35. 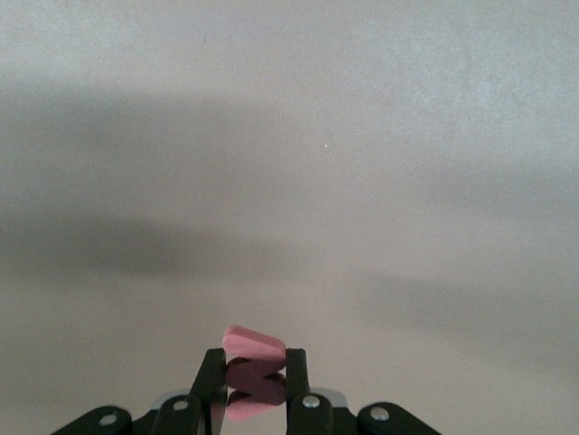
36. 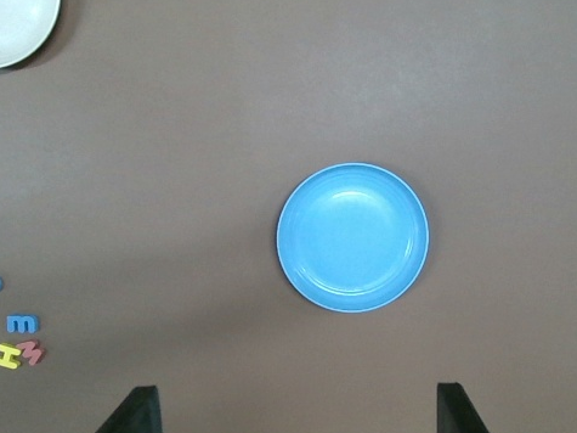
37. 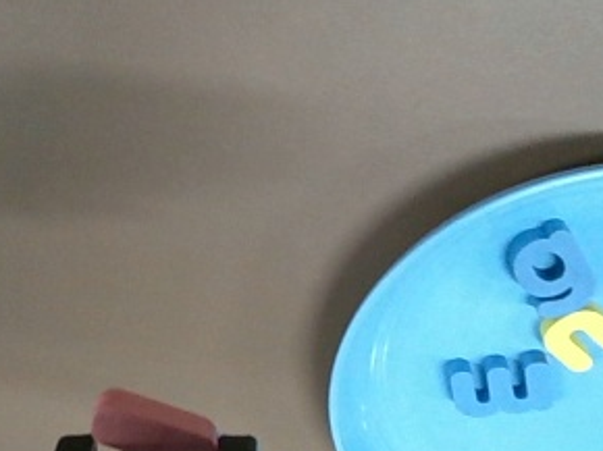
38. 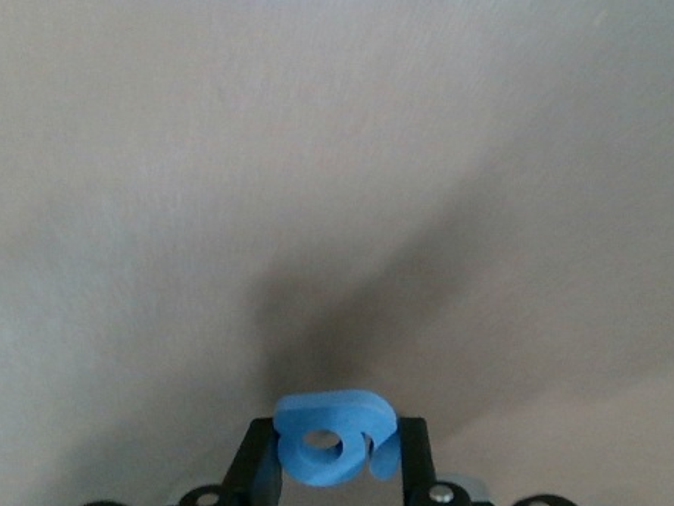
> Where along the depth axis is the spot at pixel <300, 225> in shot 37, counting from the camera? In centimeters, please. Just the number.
29.4
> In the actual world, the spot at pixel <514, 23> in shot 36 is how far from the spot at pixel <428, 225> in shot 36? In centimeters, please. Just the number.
28.2
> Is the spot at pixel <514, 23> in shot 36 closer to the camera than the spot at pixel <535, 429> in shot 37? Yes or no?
No
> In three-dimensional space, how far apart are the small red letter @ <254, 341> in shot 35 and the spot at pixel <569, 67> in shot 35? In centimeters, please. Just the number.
24.9
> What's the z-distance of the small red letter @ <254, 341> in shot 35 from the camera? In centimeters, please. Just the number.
14.0
